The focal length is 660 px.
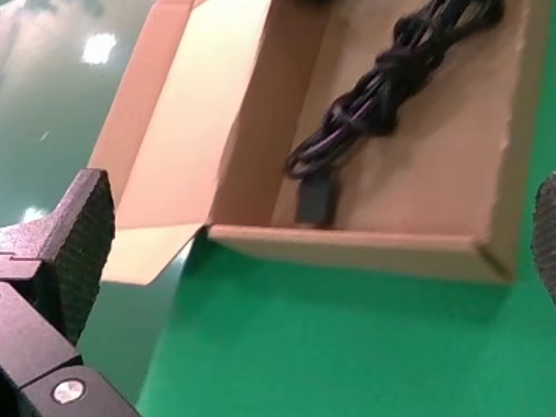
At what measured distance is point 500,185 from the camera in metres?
0.32

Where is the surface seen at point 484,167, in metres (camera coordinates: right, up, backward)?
(0.118, 0.024, -0.374)

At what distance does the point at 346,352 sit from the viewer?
15.21 inches

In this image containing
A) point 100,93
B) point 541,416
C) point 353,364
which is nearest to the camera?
point 541,416

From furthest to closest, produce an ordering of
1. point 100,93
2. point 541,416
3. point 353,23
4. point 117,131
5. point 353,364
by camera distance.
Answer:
point 100,93, point 117,131, point 353,23, point 353,364, point 541,416

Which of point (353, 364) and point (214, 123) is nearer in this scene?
point (353, 364)

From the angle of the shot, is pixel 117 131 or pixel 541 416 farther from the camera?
pixel 117 131

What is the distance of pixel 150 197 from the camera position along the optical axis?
1.727 ft

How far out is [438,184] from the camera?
388 millimetres

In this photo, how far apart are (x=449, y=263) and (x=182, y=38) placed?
0.36m

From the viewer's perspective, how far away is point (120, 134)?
58.5 centimetres

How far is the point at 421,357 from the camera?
1.181 ft

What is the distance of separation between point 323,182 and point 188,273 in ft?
0.42

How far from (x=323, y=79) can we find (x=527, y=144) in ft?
0.55

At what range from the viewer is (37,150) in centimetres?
201.0

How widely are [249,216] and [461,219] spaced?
0.14 metres

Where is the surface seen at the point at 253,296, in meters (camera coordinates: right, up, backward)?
(-0.016, -0.057, -0.439)

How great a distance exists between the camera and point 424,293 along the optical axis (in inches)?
14.60

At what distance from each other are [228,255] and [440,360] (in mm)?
170

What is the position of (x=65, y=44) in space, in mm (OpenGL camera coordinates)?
(-703, 544, -2156)

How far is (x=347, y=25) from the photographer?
47.8cm

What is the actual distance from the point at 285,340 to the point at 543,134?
7.67 inches
